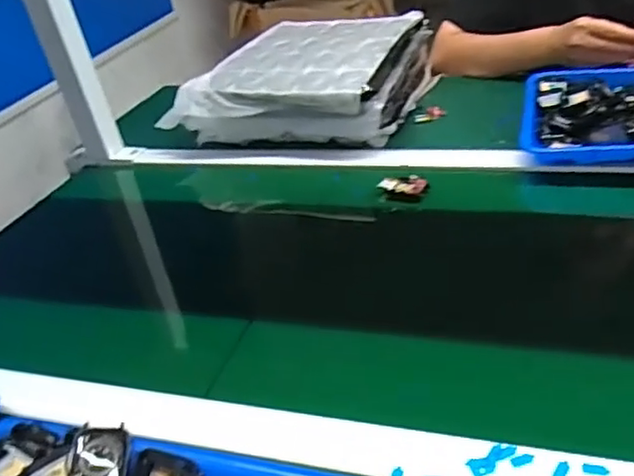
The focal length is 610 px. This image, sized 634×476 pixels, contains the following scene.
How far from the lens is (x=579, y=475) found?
382mm

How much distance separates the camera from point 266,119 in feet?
2.675

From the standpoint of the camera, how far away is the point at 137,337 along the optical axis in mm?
925

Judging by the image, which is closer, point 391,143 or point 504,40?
point 391,143

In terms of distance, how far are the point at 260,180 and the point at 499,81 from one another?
410 millimetres

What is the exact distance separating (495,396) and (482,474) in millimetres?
156

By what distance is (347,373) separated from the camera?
1.859ft

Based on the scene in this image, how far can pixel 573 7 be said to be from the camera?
0.960 meters

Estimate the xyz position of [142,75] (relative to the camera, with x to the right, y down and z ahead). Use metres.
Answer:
(-0.586, -0.547, 2.081)

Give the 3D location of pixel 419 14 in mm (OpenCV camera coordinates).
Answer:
(159, -344, 937)

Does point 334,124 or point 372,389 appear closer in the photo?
point 372,389

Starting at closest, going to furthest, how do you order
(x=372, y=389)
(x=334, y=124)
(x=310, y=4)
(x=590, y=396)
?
1. (x=590, y=396)
2. (x=372, y=389)
3. (x=334, y=124)
4. (x=310, y=4)

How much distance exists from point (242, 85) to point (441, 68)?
1.187 ft

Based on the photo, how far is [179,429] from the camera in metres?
0.435

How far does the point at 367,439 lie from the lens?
0.441 m

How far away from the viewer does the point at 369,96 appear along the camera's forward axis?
762mm

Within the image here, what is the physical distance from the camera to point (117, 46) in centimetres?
169.9

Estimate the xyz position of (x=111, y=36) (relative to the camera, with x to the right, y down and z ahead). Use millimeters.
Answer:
(-547, -536, 1651)

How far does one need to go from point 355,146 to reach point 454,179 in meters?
0.155

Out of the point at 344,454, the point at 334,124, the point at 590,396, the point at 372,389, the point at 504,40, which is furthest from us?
the point at 504,40

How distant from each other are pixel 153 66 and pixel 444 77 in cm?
138.5

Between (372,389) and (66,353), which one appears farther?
(66,353)

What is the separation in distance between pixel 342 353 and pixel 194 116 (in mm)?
428
